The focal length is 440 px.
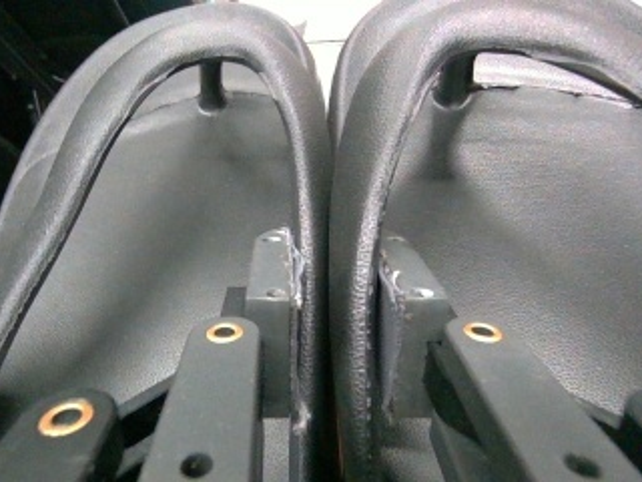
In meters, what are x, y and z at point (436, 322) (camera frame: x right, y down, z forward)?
(0.019, 0.014, 0.075)

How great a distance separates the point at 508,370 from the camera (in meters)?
0.063

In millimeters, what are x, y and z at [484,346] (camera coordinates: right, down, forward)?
(25, 16, 67)

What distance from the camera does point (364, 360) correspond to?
3.30 inches

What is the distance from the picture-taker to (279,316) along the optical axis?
0.247ft

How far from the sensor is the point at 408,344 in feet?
0.253

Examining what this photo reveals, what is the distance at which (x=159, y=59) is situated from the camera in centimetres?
11.4

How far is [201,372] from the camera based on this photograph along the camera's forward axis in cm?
6.0

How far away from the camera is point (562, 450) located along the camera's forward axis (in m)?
0.050

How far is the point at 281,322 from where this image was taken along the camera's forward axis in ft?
0.247

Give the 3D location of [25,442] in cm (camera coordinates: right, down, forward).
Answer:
(-3.6, 2.4, 5.0)

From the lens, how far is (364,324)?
8.4 cm
